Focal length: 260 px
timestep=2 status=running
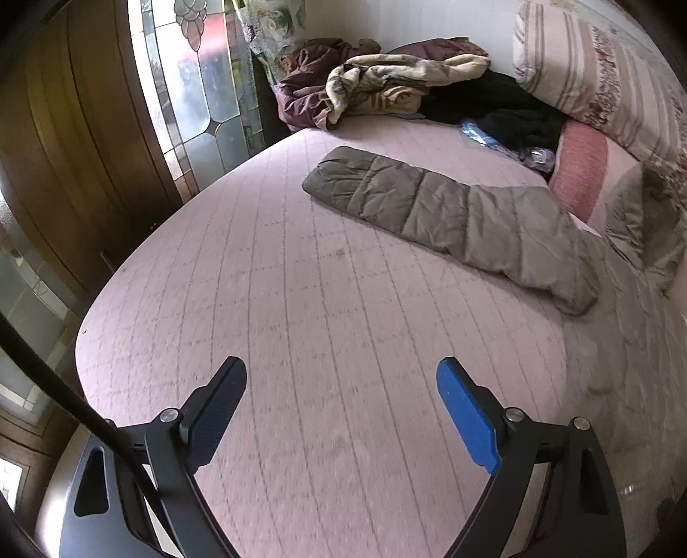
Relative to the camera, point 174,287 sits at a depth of 27.4 cm.
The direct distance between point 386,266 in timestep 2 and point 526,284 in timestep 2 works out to 16.7 cm.
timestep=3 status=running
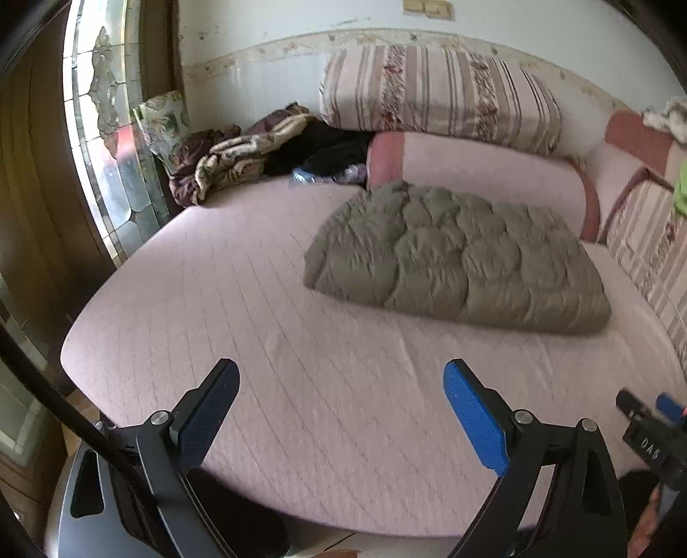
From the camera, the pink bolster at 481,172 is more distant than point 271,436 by 37.6 cm.
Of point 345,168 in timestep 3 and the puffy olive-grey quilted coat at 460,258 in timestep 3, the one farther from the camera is point 345,168 in timestep 3.
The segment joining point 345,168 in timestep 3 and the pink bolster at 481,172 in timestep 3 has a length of 41.8 cm.
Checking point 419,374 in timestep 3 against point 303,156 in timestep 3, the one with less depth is point 419,374 in timestep 3.
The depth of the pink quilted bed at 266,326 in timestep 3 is 34.6 cm.
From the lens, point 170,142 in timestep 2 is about 56.1 cm away.
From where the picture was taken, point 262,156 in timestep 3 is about 77.8 cm away.
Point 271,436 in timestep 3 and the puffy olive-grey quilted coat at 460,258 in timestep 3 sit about 33.0 cm from each other.
